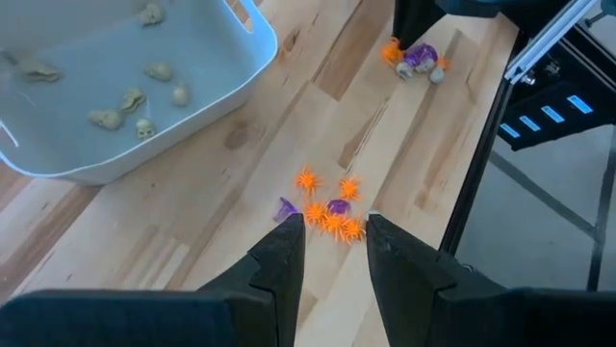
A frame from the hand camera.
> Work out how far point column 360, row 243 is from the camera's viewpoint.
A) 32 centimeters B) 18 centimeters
A)
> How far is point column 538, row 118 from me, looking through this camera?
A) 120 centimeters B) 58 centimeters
B)
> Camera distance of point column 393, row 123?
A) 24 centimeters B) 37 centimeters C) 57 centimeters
B)
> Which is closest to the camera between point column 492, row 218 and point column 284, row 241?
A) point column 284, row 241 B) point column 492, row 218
A)
